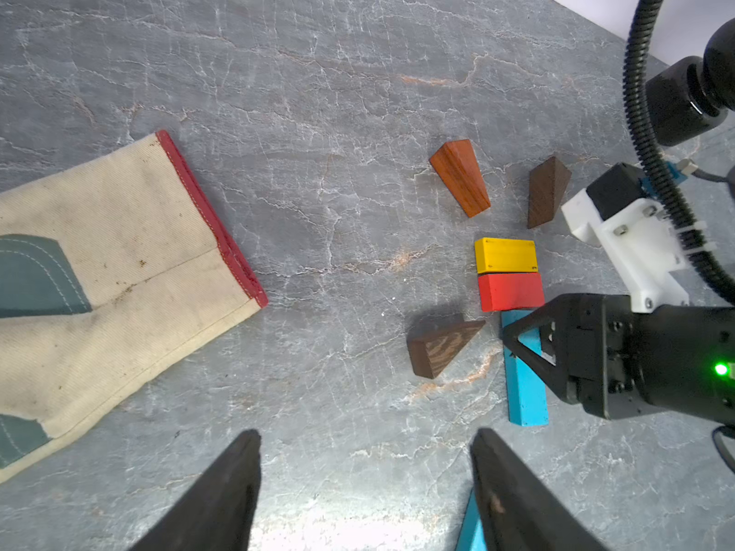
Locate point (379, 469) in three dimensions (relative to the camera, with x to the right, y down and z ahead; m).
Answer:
(0.009, 0.133, 0.229)

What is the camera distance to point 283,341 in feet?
0.72

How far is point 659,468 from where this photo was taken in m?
0.32

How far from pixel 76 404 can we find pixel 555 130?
0.47 meters

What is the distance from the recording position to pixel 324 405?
0.22 m

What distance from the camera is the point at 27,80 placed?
0.632 ft

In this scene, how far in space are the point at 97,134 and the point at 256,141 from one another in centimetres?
10.1

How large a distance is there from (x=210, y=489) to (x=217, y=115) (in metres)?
0.24

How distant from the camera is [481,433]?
0.307 feet

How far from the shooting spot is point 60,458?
17.1cm

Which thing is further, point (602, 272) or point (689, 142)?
point (689, 142)

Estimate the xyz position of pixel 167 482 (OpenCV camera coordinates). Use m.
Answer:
(-0.121, 0.117, 0.185)

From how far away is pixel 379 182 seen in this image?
0.882 ft

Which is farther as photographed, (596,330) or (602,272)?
(602,272)

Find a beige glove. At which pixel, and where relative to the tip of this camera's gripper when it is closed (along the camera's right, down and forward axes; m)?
(59,295), offset (-0.177, -0.038, 0.079)

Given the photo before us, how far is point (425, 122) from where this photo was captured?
0.973 ft

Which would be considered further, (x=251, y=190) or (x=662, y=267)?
(x=251, y=190)

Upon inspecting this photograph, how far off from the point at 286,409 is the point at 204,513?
0.16m
